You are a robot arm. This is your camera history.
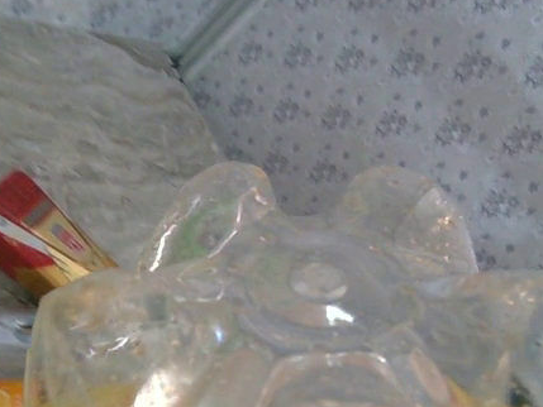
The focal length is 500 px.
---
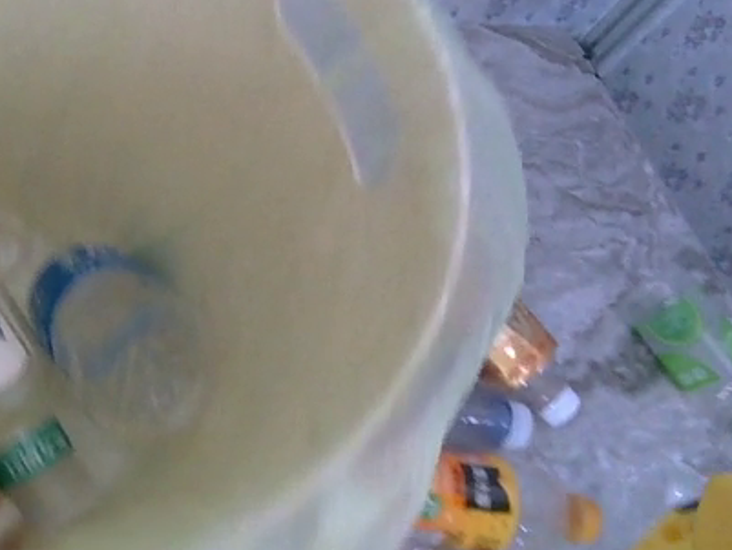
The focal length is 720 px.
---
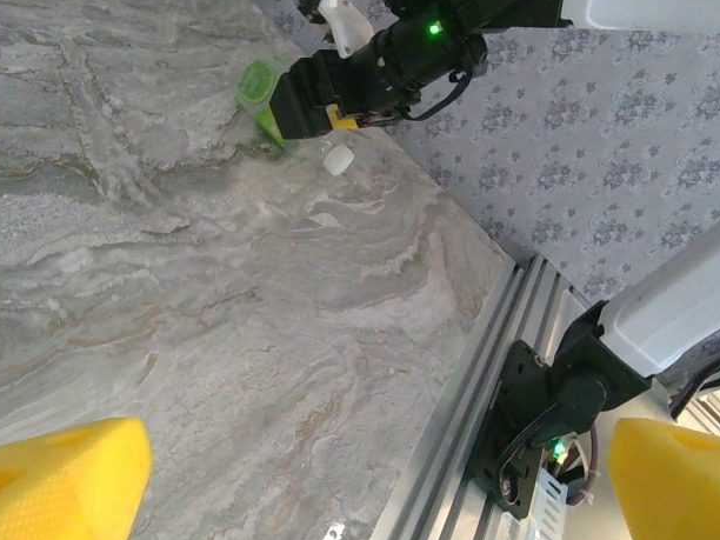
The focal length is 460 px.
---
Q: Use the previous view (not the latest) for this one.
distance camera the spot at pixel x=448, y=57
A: About 210 mm.
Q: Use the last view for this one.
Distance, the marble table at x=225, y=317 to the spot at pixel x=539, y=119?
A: Around 500 mm, point to point.
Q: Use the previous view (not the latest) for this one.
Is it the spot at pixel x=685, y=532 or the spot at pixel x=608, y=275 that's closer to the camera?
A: The spot at pixel x=685, y=532 sits closer.
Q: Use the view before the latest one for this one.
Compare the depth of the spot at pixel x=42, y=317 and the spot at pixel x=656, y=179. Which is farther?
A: The spot at pixel x=656, y=179 is the more distant one.
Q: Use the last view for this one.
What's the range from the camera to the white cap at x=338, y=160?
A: Depth: 523 mm.
